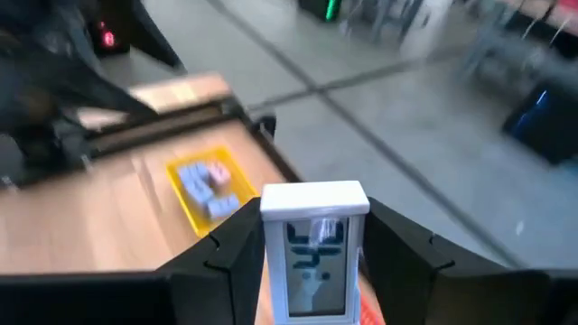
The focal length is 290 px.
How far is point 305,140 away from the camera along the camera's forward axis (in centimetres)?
194.8

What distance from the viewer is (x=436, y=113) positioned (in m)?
2.44

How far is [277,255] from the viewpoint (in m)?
0.10

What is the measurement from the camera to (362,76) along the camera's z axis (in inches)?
105.02

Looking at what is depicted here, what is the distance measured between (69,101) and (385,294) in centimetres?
22.7

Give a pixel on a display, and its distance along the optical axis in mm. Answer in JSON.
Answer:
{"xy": [315, 248], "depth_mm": 96}

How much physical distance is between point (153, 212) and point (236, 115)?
28.5 cm

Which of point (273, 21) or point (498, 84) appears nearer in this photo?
point (498, 84)

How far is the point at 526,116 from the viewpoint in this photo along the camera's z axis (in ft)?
7.31

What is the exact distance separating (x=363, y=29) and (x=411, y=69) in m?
0.83

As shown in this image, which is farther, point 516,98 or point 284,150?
point 516,98

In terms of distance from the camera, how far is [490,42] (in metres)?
2.43

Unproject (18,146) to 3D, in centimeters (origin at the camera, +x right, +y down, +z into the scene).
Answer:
(-43.4, -2.2, 46.6)

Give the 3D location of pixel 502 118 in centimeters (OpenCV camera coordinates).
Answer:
(189.4, -37.0, 255.5)

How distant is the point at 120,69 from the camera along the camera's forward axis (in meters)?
2.12

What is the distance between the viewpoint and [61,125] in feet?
1.70

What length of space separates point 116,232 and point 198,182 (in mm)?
146

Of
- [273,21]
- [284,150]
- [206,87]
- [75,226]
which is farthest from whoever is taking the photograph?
[273,21]
